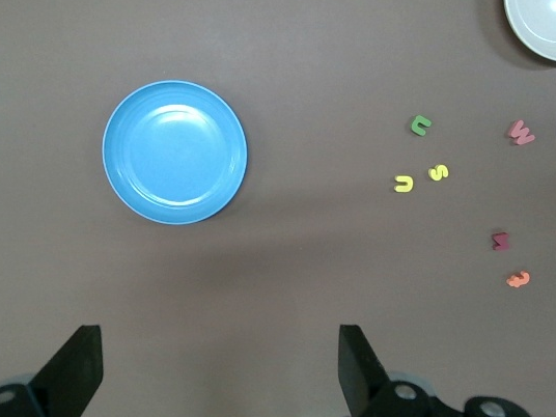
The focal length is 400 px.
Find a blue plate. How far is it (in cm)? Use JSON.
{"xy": [176, 150], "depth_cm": 56.6}
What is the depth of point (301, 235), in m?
0.593
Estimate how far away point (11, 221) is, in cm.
59.0
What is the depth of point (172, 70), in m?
0.553
